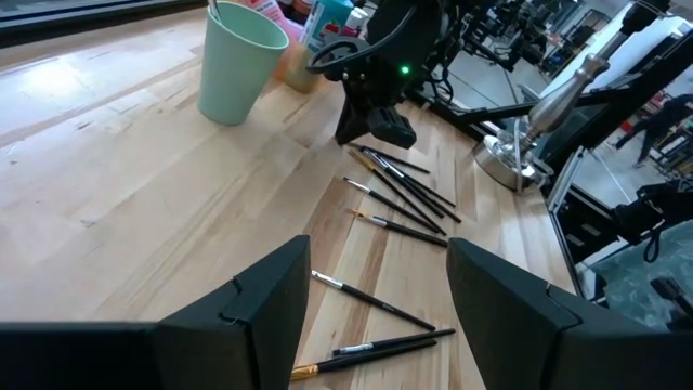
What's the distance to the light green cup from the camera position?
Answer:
Depth: 0.320 metres.
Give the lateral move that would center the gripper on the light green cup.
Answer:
Roughly 0.105 metres to the left.
